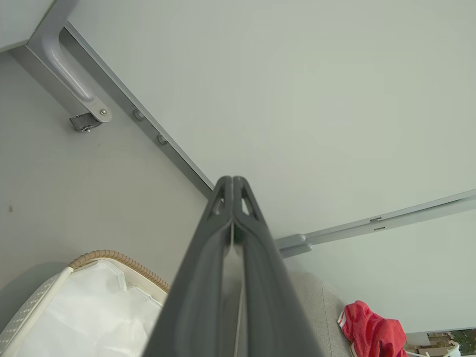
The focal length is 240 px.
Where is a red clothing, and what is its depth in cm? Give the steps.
Position in the image: (372, 333)
Endpoints: (341, 328), (402, 328)
Size in pixels = 402 - 341 = 61 px
Real size ≈ 12.7 cm
Depth = focal length * real size / size in pixels = 240 * 12.7 / 61 = 50.0 cm
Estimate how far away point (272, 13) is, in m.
0.474
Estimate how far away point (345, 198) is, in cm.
75.2
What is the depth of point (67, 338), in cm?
35.5
